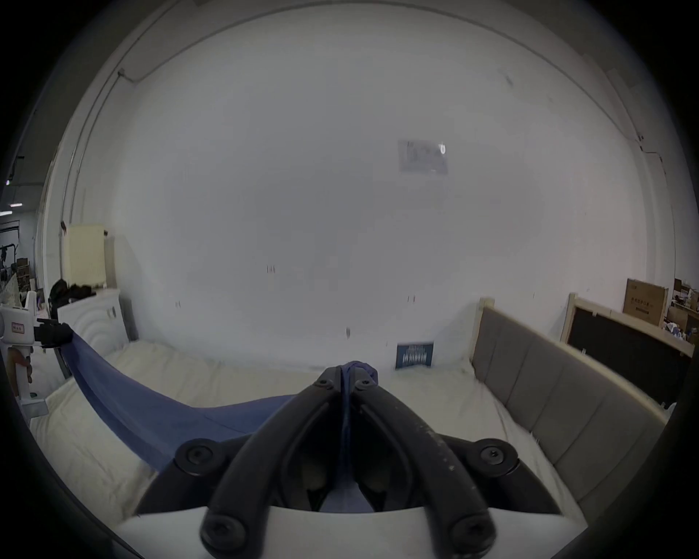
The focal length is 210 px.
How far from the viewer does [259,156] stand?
78.6 cm

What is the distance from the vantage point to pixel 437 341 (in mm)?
882

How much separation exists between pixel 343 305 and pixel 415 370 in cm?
44.8

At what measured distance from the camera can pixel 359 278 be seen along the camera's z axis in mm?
854

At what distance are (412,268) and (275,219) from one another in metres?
0.620

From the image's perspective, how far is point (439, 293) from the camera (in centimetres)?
85.0

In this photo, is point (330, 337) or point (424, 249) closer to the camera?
point (424, 249)

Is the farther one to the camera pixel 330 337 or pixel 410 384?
pixel 330 337

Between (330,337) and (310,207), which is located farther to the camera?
(330,337)

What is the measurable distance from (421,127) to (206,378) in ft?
4.827

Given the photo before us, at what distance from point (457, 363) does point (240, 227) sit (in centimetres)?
119.9

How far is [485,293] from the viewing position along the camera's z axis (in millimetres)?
840

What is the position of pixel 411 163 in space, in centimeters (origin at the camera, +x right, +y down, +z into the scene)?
(26.4, -49.8, 77.2)

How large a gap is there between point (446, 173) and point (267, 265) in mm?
890

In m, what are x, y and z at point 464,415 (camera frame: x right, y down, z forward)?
(0.374, 0.440, 0.513)

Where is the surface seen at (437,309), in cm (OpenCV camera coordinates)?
(38.8, 13.0, 86.1)

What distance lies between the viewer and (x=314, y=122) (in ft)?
2.474

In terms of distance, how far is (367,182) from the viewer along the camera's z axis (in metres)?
0.793

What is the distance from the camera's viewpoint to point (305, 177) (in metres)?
0.798

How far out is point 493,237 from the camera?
2.622 ft

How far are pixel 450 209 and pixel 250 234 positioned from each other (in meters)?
0.888
